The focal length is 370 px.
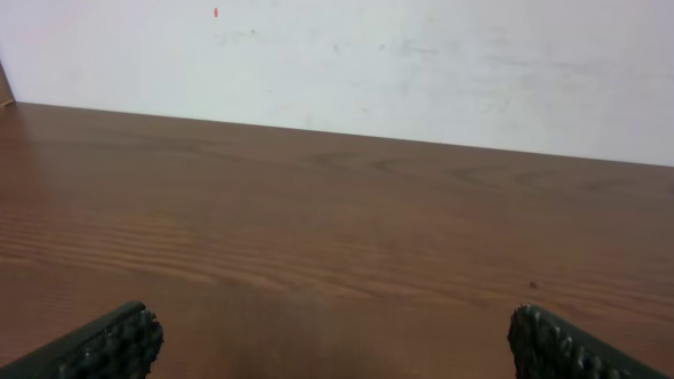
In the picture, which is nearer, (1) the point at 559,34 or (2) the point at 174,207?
(2) the point at 174,207

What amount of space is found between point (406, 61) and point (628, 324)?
414mm

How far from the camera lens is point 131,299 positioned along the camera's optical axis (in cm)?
29.2

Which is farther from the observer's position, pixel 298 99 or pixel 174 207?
pixel 298 99

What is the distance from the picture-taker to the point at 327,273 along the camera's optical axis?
1.108 ft

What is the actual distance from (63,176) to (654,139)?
85.7 cm

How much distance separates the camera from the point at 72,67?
0.570 m

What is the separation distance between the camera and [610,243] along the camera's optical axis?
1.363 feet

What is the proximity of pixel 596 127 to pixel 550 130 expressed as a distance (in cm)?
7.3

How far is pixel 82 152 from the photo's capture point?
0.484 metres

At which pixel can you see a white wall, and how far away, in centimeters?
(425, 58), 54.9 centimeters

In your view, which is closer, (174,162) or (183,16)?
(174,162)

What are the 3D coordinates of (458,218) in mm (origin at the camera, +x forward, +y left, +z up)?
(431, -141, -34)

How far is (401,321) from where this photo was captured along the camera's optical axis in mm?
300

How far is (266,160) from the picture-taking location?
1.672 feet

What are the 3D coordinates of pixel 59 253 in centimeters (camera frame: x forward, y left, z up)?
(32.6, 24.8, -5.8)

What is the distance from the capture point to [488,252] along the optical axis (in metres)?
0.383

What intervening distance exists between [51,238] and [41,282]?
6.0 centimetres
